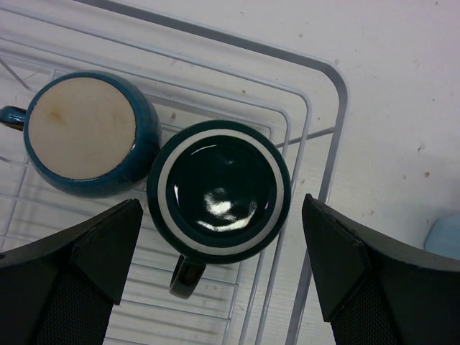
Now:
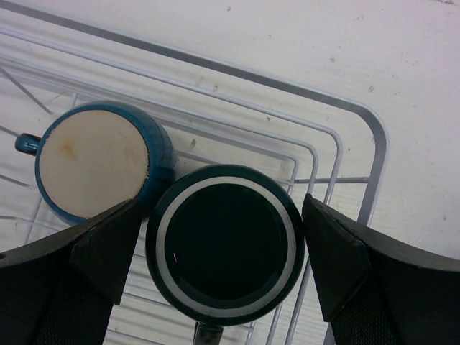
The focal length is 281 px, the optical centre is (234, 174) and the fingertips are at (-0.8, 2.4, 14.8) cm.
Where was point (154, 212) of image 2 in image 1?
[153, 166]
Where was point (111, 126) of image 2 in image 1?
[97, 92]
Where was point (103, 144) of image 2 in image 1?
[91, 109]
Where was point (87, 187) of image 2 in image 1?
[77, 150]
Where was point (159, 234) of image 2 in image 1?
[160, 184]
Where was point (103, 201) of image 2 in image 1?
[95, 163]
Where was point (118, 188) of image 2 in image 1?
[109, 150]
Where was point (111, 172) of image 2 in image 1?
[100, 135]
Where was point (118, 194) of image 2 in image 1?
[109, 156]
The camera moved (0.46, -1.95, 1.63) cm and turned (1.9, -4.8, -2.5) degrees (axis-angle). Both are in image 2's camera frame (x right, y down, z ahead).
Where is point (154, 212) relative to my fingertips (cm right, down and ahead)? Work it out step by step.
Same point in image 1: (153, 166)
Lens distortion: small
With the camera's turn undone = (153, 166) rotated by (-1.9, 4.8, 2.5) degrees = (178, 172)
Disparity in y = 172 - 212 = -40 px
Pixels from centre = 172 - 174 = -2 px
Depth = (focal length * move down - pixels from centre * move ahead) / disparity = (281 * (-1.95) - (-2) * 1.63) / (-40) = (-547.95 - (-3.26)) / (-40) = -544.69 / (-40) = 13.6 cm
Right of the camera = (x - centre x) * depth / focal length = (154 - 234) * 13.6 / 281 = -3.9 cm
Down from the camera = (y - centre y) * depth / focal length = (212 - 174) * 13.6 / 281 = 1.8 cm
Offset = (right, down, depth) - fingertips = (-3.9, 1.8, 13.6) - (-0.8, 2.4, 14.8) = (-3.1, -0.6, -1.2) cm
Between the fingers? maybe
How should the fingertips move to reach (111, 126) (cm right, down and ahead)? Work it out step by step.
Same point in image 1: (97, 92)
Lens distortion: small
With the camera's turn undone = (97, 92) rotated by (-1.9, 4.8, 2.5) degrees = (129, 100)
Disparity in y = 100 - 126 = -26 px
Pixels from centre = 100 - 174 = -74 px
Depth = (focal length * move down - pixels from centre * move ahead) / disparity = (281 * (-1.95) - (-74) * 1.63) / (-26) = (-547.95 - (-120.62)) / (-26) = -427.33 / (-26) = 16.4 cm
Right of the camera = (x - centre x) * depth / focal length = (111 - 234) * 16.4 / 281 = -7.2 cm
Down from the camera = (y - centre y) * depth / focal length = (126 - 174) * 16.4 / 281 = -2.8 cm
Offset = (right, down, depth) - fingertips = (-7.2, -2.8, 16.4) - (-0.8, 2.4, 14.8) = (-6.4, -5.2, 1.6) cm
Between the fingers? no
